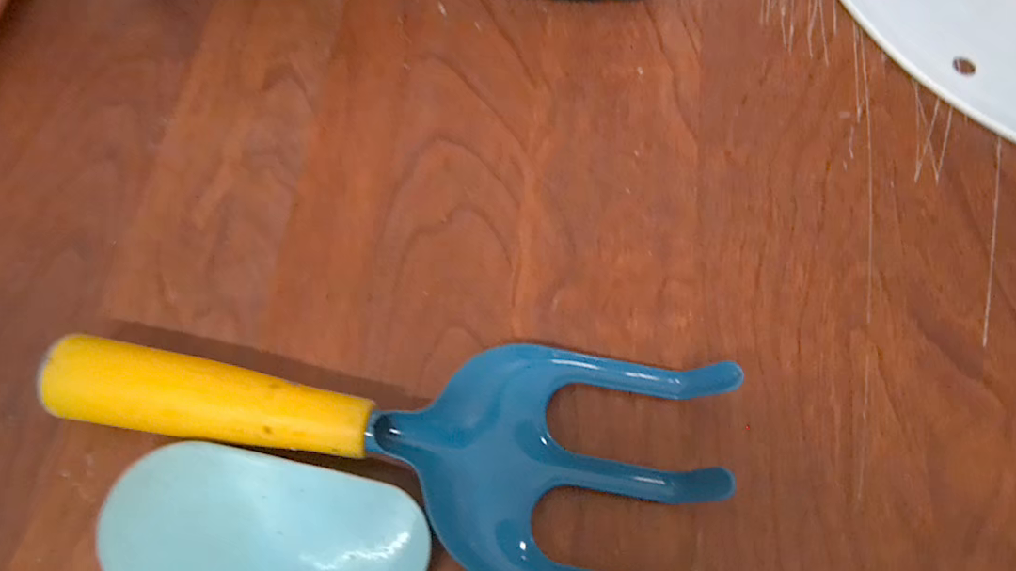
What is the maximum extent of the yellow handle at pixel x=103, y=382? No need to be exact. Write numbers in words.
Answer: Ten centimetres.
